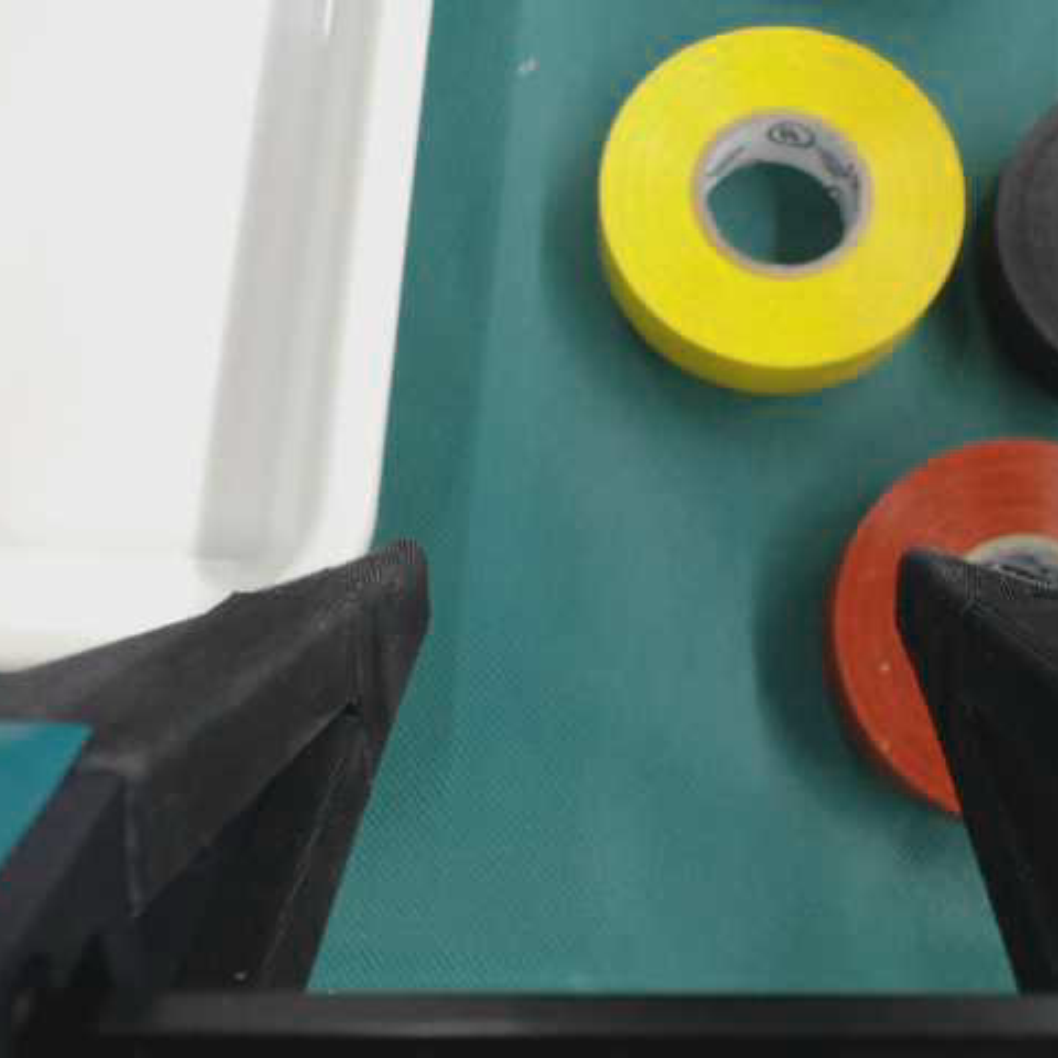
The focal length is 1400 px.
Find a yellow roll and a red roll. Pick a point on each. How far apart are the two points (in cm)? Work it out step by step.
Yellow roll: pixel (805, 100), depth ~ 29.1 cm
Red roll: pixel (1034, 508), depth ~ 27.2 cm
Offset across the image ~ 9.5 cm
Depth offset = 29.1 - 27.2 = 1.9 cm
Distance = sqrt(offset across the image**2 + depth offset**2) = sqrt(9.5**2 + 1.9**2) = 9.7 cm
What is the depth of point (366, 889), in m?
0.267
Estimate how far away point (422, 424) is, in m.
0.288
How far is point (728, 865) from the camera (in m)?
0.271
